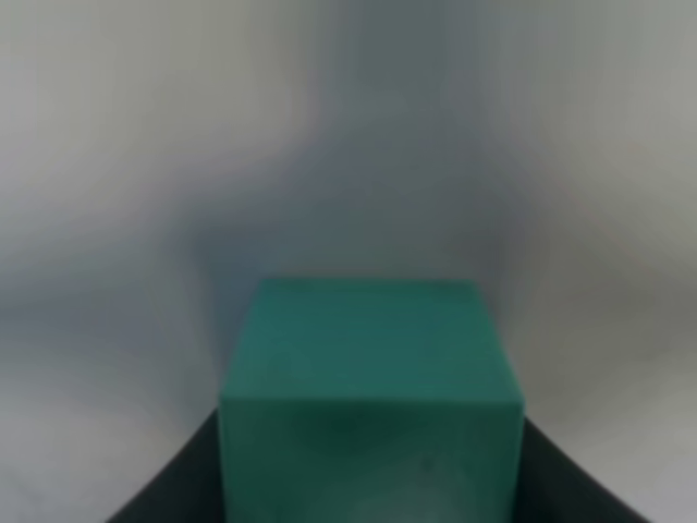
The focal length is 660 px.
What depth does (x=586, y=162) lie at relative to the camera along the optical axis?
12.6 cm

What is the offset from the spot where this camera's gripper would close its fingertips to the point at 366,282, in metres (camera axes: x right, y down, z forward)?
(-0.001, -0.027, 0.010)

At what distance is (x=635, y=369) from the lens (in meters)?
0.142

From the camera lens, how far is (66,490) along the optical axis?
15.8 centimetres

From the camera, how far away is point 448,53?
0.391ft

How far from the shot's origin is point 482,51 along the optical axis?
119 mm

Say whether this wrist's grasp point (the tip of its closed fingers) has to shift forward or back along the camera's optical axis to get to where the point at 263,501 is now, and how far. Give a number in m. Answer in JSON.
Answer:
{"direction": "back", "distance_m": 0.027}

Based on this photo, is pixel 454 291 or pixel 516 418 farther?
pixel 454 291

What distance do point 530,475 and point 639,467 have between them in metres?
0.069

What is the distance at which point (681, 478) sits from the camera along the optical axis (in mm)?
152

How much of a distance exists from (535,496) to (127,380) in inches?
3.63

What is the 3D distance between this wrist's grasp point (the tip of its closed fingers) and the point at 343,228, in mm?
39

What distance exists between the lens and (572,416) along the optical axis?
0.147 metres

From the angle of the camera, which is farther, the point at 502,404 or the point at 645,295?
the point at 645,295

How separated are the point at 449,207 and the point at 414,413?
1.92 inches

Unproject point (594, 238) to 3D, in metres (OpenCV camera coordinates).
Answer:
(0.047, -0.005, 0.131)

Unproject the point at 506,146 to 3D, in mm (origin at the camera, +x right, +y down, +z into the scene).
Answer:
(29, -22, 125)

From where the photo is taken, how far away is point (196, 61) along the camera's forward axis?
0.121 meters

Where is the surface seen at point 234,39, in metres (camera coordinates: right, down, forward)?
(-0.021, -0.040, 0.119)

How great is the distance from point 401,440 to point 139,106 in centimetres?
7.8

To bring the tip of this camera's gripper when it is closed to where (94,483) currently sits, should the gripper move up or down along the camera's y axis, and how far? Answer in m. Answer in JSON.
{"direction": "down", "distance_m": 0.021}

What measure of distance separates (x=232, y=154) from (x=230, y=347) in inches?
1.66

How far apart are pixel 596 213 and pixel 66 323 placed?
111mm

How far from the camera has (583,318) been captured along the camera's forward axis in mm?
138

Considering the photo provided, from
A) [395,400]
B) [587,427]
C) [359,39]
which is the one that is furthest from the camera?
[587,427]

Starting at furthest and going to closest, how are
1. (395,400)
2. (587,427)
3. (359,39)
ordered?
(587,427) > (359,39) > (395,400)
